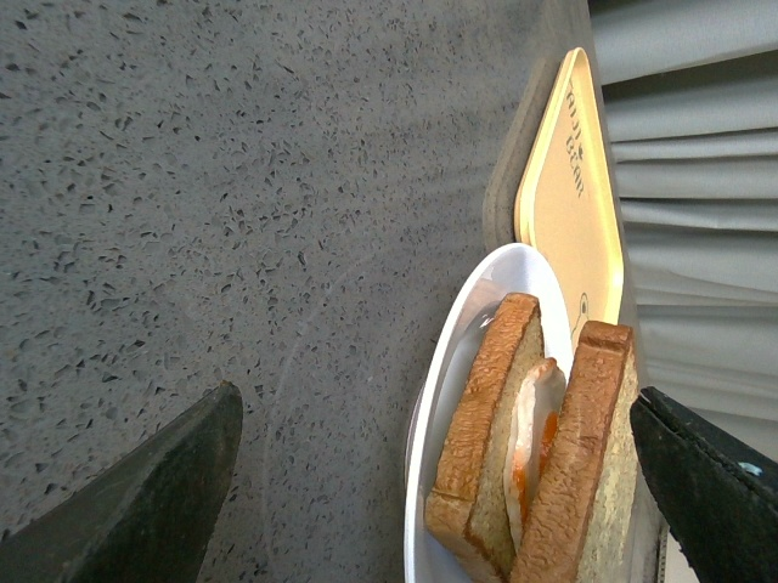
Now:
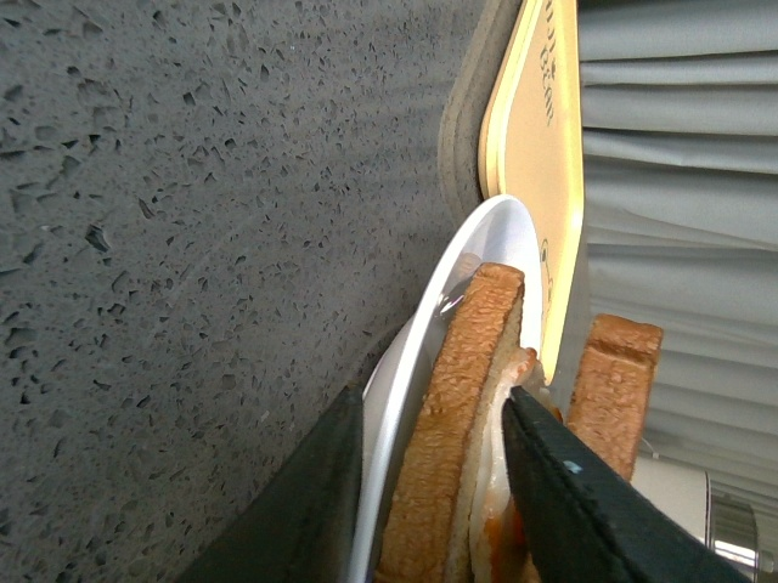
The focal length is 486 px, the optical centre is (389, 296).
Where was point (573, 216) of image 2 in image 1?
[613, 275]
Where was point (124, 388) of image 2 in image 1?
[306, 335]
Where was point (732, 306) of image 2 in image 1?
out of view
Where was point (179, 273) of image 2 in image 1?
[331, 279]
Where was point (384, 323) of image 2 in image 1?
hidden
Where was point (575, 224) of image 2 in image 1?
[616, 282]
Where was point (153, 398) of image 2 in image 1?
[317, 345]
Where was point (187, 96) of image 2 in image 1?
[339, 188]
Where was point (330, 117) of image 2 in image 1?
[408, 196]
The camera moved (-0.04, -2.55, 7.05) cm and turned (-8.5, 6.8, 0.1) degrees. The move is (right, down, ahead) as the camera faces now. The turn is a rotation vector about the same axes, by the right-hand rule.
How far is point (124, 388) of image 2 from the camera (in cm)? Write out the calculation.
Same point in image 1: (306, 335)
Lens distortion: small
Without the rotation = (306, 335) rotated by (8.5, -6.8, -0.1) degrees = (245, 263)
Shift in y = 263 - 388 = -125 px
Pixels from centre = 263 - 296 = -33 px
Depth = (focal length · move down - pixels from centre · move ahead) / shift = (486 · (-2.55) - (-33) · 7.05) / (-125) = (-1239.3 - (-232.65)) / (-125) = -1006.65 / (-125) = 8.1 cm
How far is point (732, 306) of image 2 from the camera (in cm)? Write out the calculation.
Same point in image 1: out of view, so can't triangulate
Depth by eye ≈ 72.4 cm
